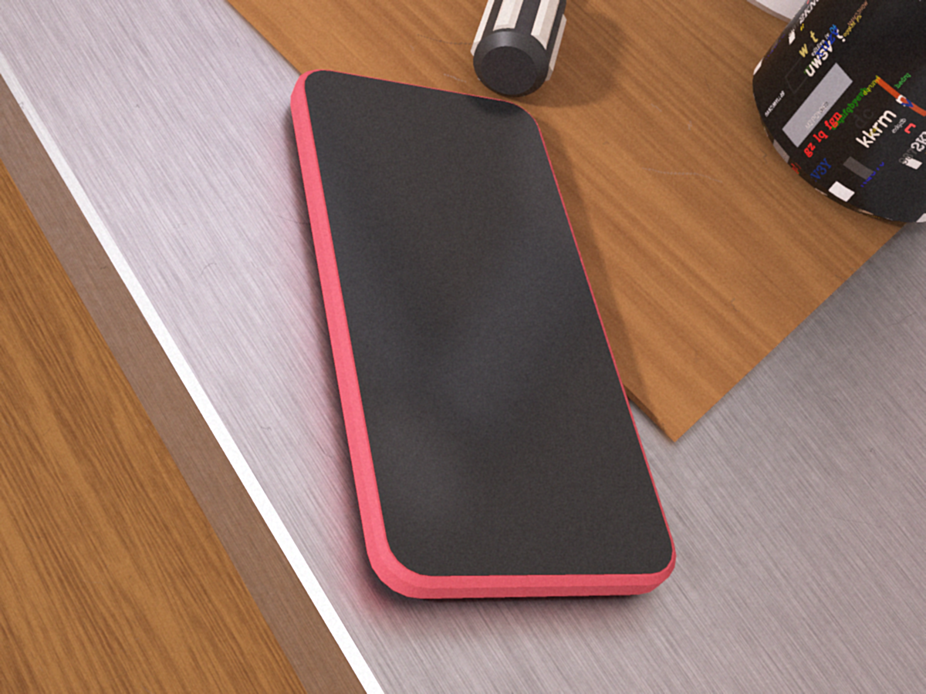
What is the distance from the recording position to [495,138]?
35.7cm

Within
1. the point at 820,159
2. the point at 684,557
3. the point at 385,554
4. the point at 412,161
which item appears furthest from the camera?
the point at 820,159

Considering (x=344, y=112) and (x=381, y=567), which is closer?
(x=381, y=567)

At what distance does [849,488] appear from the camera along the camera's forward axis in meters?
0.34

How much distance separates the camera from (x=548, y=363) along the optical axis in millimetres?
311

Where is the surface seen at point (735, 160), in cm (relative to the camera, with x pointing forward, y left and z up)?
(41.4, -9.1, 6.2)

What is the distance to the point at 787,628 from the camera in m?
0.30

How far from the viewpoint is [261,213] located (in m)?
0.32

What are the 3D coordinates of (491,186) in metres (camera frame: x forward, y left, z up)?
(0.343, -0.008, 0.044)

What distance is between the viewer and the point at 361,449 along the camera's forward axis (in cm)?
27.5

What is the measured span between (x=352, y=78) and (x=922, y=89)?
175 millimetres

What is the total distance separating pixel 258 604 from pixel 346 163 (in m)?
0.12

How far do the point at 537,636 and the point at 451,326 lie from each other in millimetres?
78

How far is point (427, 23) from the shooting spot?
1.282ft

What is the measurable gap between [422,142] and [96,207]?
0.302 feet

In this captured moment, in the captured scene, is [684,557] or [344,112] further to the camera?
[344,112]

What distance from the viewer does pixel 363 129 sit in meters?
0.34
